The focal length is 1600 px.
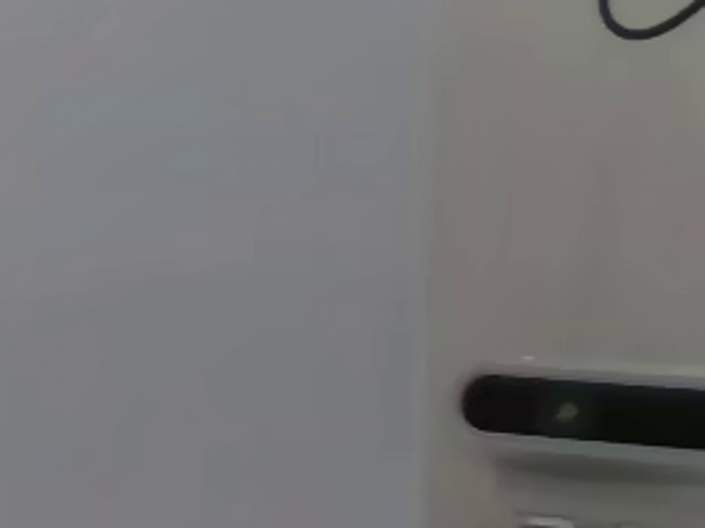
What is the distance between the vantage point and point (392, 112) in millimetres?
830

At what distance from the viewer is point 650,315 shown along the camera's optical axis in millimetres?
1546

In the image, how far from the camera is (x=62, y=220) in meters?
0.85

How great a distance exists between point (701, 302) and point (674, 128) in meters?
0.17

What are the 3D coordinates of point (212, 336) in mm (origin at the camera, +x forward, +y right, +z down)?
(840, -73, 38)

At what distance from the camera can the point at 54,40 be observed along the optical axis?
0.86 meters

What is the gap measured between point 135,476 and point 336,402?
4.54 inches

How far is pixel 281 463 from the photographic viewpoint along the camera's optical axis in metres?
0.83

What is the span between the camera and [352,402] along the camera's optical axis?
0.83m

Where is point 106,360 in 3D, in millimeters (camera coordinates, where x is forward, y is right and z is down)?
(848, -130, 51)

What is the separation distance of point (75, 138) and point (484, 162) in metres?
0.80

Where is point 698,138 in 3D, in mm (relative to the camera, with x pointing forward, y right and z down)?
(1553, 318, -115)

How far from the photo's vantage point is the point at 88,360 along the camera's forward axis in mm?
849

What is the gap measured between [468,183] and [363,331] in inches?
30.95

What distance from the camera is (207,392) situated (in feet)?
2.75

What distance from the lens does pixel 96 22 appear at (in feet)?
2.81

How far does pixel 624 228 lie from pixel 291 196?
77.7 cm

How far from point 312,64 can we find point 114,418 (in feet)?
0.70
